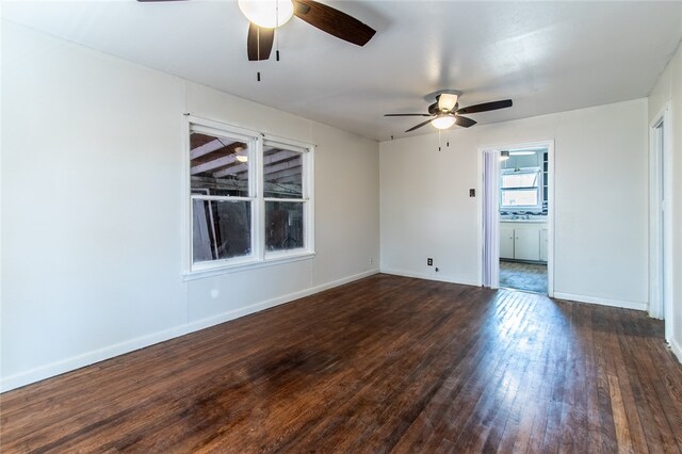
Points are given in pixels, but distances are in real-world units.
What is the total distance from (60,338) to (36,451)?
1066mm

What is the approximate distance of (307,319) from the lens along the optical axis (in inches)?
148

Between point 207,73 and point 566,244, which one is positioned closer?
point 207,73

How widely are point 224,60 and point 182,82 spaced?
0.69 m

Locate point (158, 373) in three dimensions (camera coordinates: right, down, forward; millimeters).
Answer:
(-1474, 1182, 2557)

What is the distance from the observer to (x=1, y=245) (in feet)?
7.47

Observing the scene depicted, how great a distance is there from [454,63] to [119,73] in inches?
120

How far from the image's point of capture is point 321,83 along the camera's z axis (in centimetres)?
340

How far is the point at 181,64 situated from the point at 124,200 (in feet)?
4.50

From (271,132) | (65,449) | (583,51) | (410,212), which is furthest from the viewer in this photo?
(410,212)

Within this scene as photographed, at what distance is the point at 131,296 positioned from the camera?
2941mm

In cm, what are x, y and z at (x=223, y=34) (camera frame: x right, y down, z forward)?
(-92, -150, 246)

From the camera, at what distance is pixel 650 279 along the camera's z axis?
3.86 metres

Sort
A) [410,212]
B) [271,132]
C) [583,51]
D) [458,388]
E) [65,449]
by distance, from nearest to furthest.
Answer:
[65,449] < [458,388] < [583,51] < [271,132] < [410,212]

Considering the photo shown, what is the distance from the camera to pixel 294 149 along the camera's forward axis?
4.59 metres

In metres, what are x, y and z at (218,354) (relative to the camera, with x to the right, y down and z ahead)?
(-1.11, 1.16, 2.88)

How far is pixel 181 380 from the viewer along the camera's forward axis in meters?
2.44

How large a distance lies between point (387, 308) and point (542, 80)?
3118mm

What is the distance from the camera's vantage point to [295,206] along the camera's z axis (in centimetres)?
468

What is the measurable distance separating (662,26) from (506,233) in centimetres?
562

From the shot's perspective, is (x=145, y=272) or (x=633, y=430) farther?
(x=145, y=272)

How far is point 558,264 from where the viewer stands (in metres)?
4.53

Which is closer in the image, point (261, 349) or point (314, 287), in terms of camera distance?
point (261, 349)
